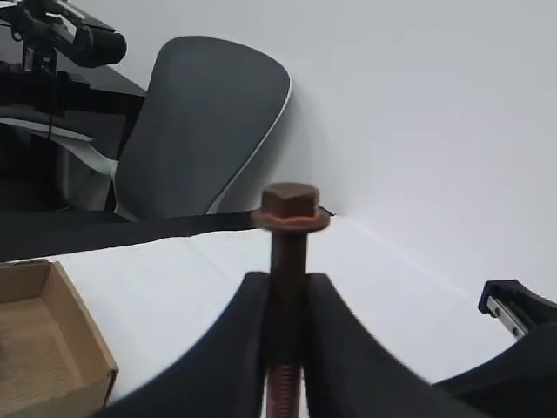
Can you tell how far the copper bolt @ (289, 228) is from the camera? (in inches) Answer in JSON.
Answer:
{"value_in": 4.0}
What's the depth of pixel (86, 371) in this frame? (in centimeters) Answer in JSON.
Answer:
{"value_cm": 35.2}
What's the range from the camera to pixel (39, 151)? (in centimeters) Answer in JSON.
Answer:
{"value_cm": 202.1}
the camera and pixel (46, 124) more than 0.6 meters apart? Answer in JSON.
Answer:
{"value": true}
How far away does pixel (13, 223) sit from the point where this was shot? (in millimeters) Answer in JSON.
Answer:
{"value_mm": 1056}
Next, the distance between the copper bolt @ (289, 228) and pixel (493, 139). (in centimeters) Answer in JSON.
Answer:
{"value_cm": 70.6}
